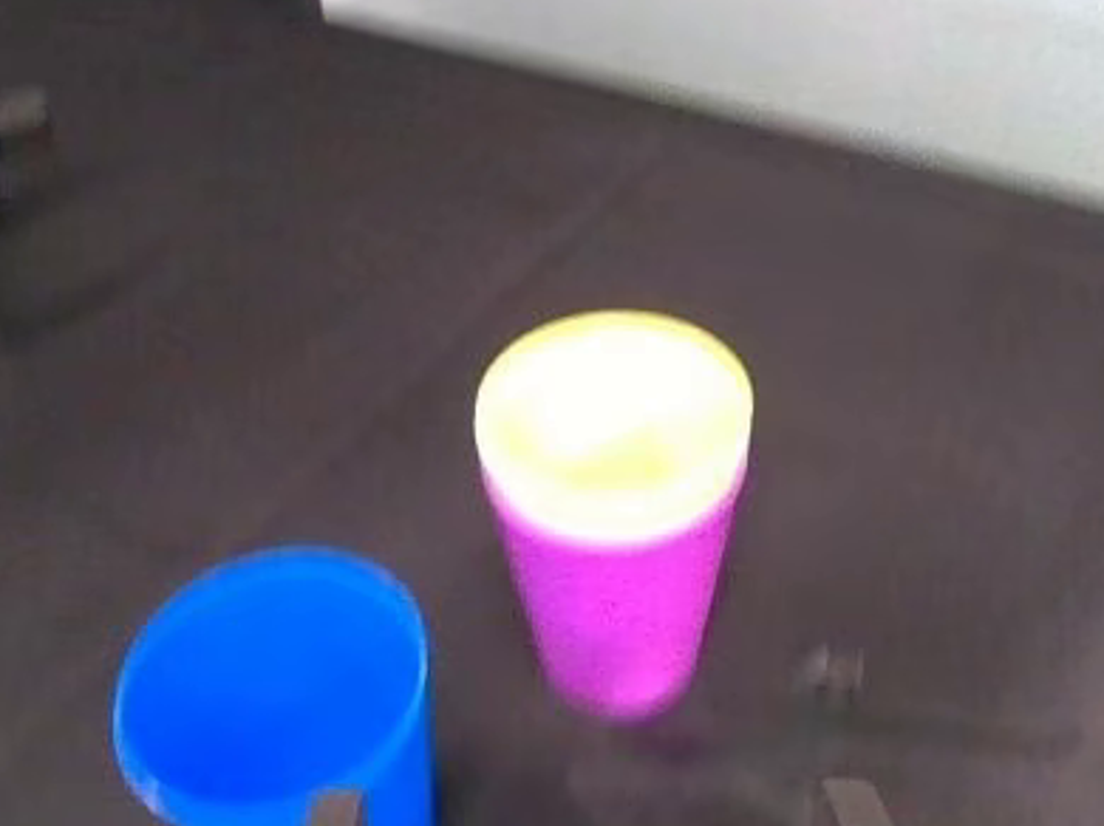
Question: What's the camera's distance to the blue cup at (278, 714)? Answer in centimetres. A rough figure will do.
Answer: 27 centimetres

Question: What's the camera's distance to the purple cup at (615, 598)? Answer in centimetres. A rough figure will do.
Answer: 26 centimetres

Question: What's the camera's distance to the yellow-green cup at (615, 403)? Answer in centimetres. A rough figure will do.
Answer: 26 centimetres

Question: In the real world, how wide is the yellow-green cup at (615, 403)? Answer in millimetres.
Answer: 58 millimetres

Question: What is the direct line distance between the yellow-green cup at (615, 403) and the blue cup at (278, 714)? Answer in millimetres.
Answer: 112 millimetres

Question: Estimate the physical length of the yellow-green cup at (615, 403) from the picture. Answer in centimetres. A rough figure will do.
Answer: 10 centimetres

